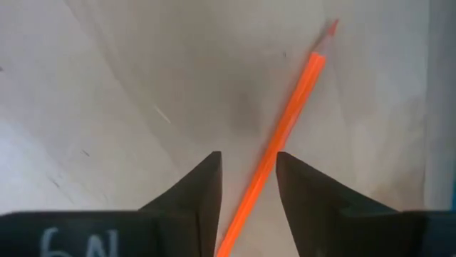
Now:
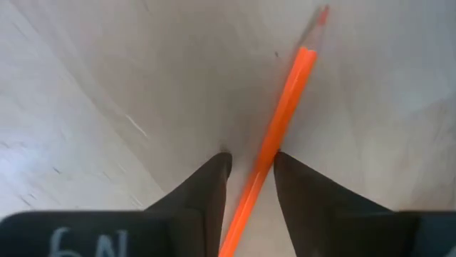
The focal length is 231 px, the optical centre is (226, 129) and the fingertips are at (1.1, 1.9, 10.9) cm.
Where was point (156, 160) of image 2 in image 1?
[175, 145]
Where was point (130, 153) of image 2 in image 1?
[153, 137]
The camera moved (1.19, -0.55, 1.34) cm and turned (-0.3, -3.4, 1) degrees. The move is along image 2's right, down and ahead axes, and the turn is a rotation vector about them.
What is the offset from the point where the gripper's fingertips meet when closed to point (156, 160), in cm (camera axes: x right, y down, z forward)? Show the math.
In image 1: (175, 145)
Lens distortion: small
Corrected for the turn = (175, 145) rotated by (0.3, 3.4, -1) degrees = (189, 144)
Shift in x = 189 - 156 = 33 px
Pixels from centre = 189 - 226 = -37 px
Depth = (focal length * move right - pixels from centre * move ahead) / shift = (231 * 1.19 - (-37) * 1.34) / 33 = (274.89 - (-49.58)) / 33 = 324.47 / 33 = 9.8 cm
Right of the camera = (x - centre x) * depth / focal length = (156 - 226) * 9.8 / 231 = -3.0 cm
Down from the camera = (y - centre y) * depth / focal length = (160 - 129) * 9.8 / 231 = 1.3 cm
From the fingertips = (right, down, depth) - fingertips = (-3.0, 1.3, 9.8) - (1.1, 1.9, 10.9) = (-4.1, -0.6, -1.1) cm
Is that point where the fingertips would close? maybe
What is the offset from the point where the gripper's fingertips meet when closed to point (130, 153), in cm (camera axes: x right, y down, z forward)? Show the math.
In image 1: (153, 137)
Lens distortion: small
Corrected for the turn = (153, 137) rotated by (0.3, 3.4, -1) degrees = (168, 137)
Shift in x = 168 - 130 = 38 px
Pixels from centre = 168 - 226 = -58 px
Depth = (focal length * move right - pixels from centre * move ahead) / shift = (231 * 1.19 - (-58) * 1.34) / 38 = (274.89 - (-77.72)) / 38 = 352.61 / 38 = 9.3 cm
Right of the camera = (x - centre x) * depth / focal length = (130 - 226) * 9.3 / 231 = -3.9 cm
Down from the camera = (y - centre y) * depth / focal length = (153 - 129) * 9.3 / 231 = 1.0 cm
From the fingertips = (right, down, depth) - fingertips = (-3.9, 1.0, 9.3) - (1.1, 1.9, 10.9) = (-5.0, -0.9, -1.6) cm
Is that point where the fingertips would close? maybe
